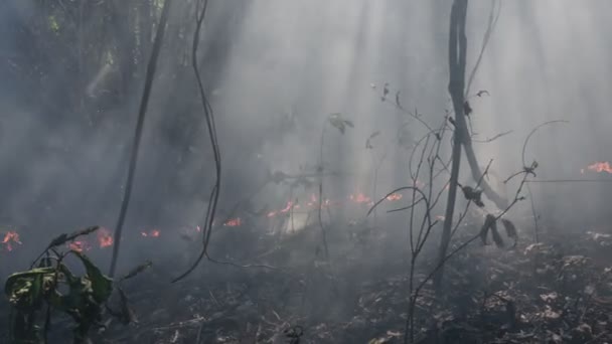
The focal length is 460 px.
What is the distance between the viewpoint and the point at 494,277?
446cm

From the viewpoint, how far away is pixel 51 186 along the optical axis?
7.63m

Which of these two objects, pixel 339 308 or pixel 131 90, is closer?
pixel 339 308

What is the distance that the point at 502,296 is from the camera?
4.02 meters

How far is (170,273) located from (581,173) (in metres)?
8.17

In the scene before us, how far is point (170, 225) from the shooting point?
297 inches

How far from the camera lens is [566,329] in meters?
3.37

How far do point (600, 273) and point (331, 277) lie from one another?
2478 mm

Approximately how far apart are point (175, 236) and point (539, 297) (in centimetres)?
529

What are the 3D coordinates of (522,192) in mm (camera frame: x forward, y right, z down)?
(8375, 3915, 372)

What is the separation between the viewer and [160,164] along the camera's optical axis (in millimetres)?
7191

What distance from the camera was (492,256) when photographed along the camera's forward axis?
16.3ft

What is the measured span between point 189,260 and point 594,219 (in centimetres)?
546

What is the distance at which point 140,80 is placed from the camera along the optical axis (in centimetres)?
679

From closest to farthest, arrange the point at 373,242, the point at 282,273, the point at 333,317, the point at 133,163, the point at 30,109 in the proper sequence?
1. the point at 133,163
2. the point at 333,317
3. the point at 282,273
4. the point at 373,242
5. the point at 30,109

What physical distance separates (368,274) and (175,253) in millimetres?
2849

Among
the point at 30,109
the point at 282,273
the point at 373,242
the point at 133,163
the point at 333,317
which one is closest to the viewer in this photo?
the point at 133,163

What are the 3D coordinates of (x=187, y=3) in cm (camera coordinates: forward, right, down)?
(586, -149, -213)

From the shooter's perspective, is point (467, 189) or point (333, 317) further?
point (333, 317)

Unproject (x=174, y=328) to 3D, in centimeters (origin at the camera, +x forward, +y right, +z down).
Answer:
(392, -111, 132)

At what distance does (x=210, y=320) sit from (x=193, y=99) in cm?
373

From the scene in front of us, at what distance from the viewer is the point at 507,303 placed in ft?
12.1

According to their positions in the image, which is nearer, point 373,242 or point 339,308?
point 339,308
